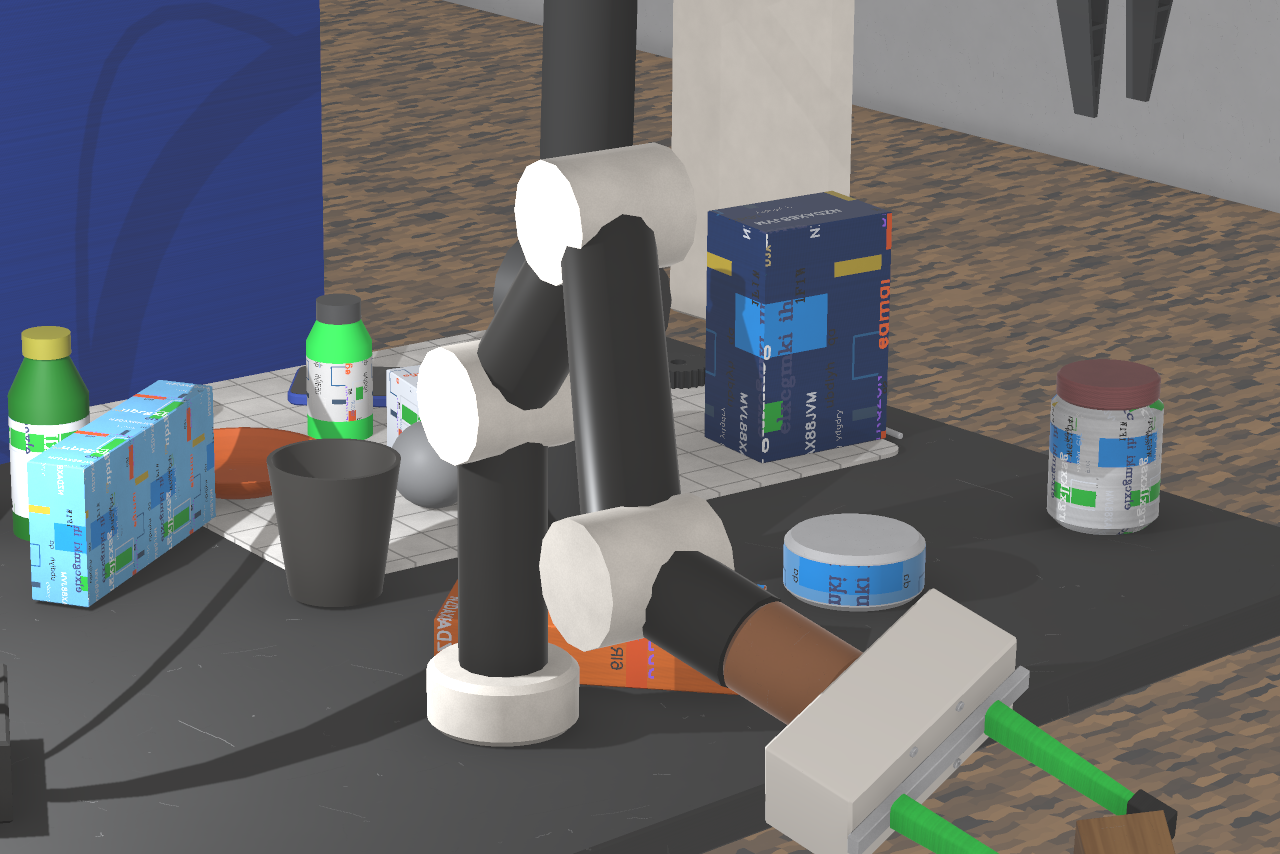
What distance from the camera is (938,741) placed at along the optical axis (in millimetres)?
1832

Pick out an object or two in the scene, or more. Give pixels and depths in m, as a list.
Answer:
- can [854,562]: 2.389 m
- jar [1105,447]: 2.512 m

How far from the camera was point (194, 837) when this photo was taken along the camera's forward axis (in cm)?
207.6

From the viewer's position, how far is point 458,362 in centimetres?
213.9

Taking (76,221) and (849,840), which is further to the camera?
(76,221)

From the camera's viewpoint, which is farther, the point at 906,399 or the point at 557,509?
the point at 906,399

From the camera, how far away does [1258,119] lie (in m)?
5.937

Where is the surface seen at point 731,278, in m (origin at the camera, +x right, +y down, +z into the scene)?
(0.060, -0.097, 2.650)

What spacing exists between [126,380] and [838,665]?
1389mm

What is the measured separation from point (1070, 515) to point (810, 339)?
22.6cm

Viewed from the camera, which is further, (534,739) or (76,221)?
(76,221)

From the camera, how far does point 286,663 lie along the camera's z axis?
2312 mm

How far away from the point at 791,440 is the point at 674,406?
13.5 cm

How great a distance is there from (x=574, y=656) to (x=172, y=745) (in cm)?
23.7

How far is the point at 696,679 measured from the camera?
7.454 feet

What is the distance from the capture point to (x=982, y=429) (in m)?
4.940

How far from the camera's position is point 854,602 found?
2.395m

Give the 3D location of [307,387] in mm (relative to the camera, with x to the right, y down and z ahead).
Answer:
(-221, -26, 2694)
